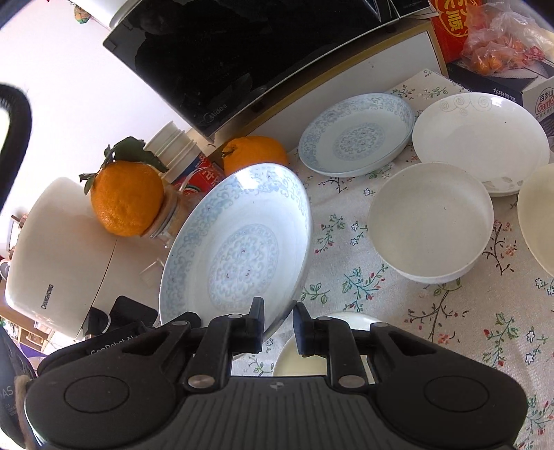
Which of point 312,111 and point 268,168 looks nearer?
point 268,168

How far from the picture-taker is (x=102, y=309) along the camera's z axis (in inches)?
12.50

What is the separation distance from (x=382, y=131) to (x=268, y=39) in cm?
24.1

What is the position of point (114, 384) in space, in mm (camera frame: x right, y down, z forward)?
(-40, 34, 47)

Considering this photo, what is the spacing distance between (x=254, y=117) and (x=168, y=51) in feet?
0.640

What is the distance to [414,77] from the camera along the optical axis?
408 mm

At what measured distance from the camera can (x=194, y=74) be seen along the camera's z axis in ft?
1.085

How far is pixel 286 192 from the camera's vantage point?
18.6 centimetres

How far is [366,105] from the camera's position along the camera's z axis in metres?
0.410

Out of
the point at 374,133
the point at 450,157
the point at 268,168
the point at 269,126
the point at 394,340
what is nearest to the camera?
the point at 394,340

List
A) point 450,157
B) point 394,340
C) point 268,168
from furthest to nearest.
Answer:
1. point 450,157
2. point 268,168
3. point 394,340

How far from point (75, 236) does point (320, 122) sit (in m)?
0.466

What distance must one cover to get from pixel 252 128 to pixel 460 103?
0.373 meters

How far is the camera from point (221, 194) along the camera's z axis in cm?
22.0

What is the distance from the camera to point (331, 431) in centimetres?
4.0

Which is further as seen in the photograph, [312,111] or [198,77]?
[312,111]

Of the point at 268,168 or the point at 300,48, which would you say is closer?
the point at 268,168

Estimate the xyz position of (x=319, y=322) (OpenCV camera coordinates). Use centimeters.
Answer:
(1.6, 3.0, 9.6)

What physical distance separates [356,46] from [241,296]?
0.442 metres

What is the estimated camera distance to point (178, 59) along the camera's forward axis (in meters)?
0.304

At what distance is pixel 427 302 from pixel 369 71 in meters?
0.437

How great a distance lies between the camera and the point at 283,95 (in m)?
0.391

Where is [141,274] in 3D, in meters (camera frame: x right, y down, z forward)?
(-0.211, 0.047, 0.356)
